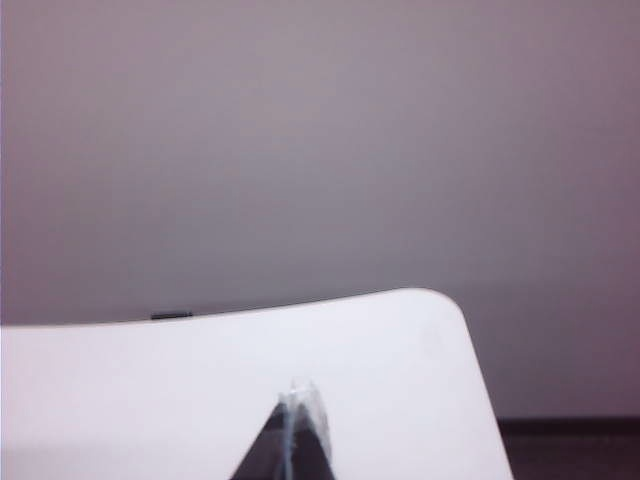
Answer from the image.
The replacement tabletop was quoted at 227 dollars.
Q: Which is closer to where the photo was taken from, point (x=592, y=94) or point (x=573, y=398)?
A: point (x=592, y=94)
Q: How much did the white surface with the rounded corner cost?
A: Can't tell from the photo.
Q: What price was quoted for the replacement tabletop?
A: The replacement tabletop was quoted at 227 dollars.
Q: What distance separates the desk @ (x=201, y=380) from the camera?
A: 0.41 m
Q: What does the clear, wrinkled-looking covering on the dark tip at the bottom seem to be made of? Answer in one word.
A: Plastic
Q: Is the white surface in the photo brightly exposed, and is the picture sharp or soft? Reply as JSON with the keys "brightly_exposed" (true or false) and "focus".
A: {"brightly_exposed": true, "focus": "soft"}
